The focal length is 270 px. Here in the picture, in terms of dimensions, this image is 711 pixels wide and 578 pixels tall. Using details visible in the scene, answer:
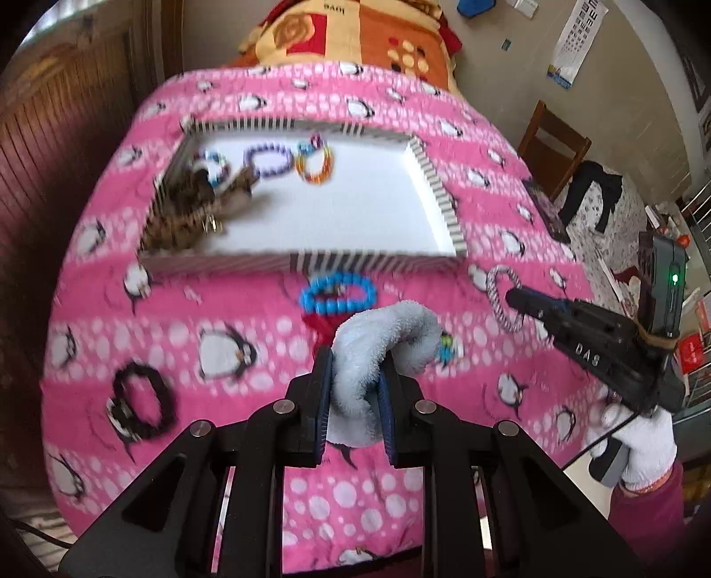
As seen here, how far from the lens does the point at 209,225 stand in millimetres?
241

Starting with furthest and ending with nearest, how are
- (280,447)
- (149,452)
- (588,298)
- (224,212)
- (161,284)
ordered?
(588,298), (224,212), (161,284), (149,452), (280,447)

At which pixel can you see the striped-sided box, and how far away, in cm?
(378, 260), 25.3 cm

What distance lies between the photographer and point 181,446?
0.052 metres

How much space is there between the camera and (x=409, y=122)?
44.0 cm

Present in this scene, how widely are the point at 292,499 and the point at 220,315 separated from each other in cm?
16.6

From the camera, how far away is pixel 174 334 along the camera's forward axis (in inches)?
7.88

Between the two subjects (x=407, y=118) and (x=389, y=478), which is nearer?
(x=389, y=478)

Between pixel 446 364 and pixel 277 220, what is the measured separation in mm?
226

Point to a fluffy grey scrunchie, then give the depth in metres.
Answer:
(387, 338), 0.110 metres

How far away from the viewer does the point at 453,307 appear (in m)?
0.282

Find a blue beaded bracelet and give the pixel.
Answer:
(338, 294)

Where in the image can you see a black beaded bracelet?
(142, 400)

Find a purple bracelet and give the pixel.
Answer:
(271, 162)

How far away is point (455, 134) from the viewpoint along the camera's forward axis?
1.508ft

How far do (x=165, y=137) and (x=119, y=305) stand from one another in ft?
0.872

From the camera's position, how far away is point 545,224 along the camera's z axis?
0.430m

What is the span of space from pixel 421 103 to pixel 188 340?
0.585 metres

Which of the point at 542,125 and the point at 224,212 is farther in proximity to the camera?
the point at 542,125

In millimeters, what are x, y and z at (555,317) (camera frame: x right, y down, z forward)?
(148, 19, 159)

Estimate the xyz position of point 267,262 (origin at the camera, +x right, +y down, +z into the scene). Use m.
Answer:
(-0.073, -0.025, 0.229)

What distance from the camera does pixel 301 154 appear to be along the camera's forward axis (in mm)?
326
